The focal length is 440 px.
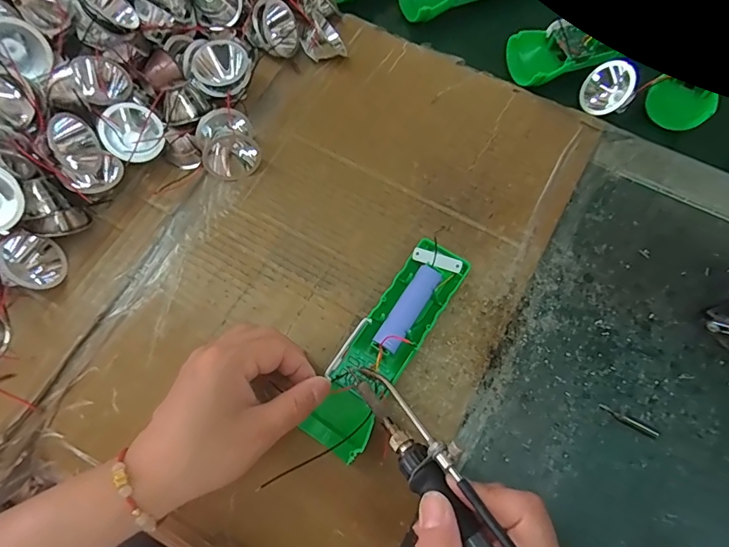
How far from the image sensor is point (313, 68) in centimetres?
38.6

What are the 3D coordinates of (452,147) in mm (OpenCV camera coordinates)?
(71, -101, 358)

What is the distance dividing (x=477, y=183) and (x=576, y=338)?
0.452 ft

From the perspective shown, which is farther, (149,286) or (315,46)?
(315,46)

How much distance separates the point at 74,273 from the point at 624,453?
409 mm

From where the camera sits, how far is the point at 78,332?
1.047 feet

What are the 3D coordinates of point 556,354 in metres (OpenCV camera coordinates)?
(0.138, 0.058, 0.316)

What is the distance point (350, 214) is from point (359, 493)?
201mm

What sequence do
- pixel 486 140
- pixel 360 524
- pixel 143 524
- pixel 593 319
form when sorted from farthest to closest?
pixel 486 140 → pixel 593 319 → pixel 360 524 → pixel 143 524

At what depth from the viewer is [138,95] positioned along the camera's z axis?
358mm

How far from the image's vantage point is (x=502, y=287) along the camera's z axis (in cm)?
32.6

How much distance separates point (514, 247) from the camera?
333mm

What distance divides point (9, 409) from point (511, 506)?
319 mm

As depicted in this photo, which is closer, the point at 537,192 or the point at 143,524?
the point at 143,524

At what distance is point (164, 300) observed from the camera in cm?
33.6

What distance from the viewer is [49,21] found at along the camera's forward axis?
1.058 ft

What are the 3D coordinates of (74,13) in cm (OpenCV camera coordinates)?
(-20.3, -18.2, 31.5)

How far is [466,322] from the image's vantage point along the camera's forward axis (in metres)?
0.322

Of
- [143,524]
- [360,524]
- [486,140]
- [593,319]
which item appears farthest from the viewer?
[486,140]

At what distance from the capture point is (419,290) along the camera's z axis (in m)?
0.304

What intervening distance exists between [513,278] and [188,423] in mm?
235

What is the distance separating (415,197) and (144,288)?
0.219 metres

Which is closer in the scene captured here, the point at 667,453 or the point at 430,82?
the point at 667,453
